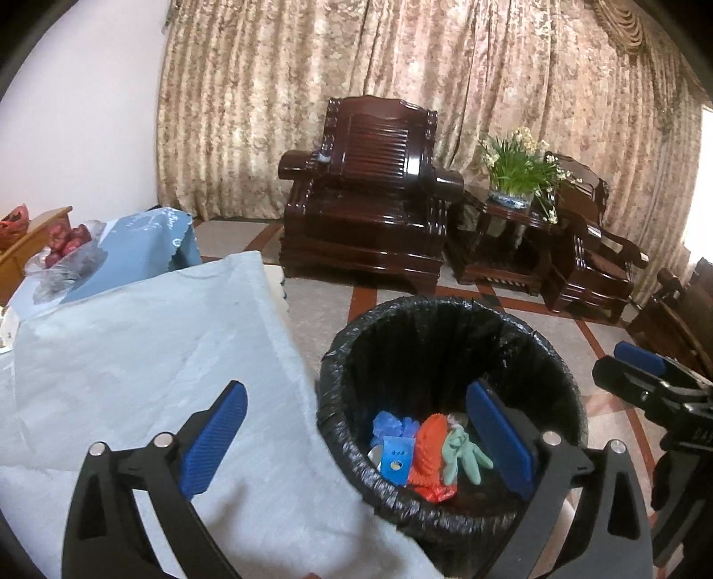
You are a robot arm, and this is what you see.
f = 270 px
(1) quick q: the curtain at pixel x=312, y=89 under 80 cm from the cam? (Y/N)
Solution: N
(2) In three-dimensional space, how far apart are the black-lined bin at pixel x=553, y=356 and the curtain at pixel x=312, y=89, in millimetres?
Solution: about 1983 mm
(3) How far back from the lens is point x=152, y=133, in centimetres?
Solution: about 147.6 cm
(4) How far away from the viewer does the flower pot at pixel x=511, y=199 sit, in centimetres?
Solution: about 126.5 cm
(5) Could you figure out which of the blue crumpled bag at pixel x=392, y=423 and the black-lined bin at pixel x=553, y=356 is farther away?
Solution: the blue crumpled bag
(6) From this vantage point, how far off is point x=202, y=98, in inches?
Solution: about 55.4 in
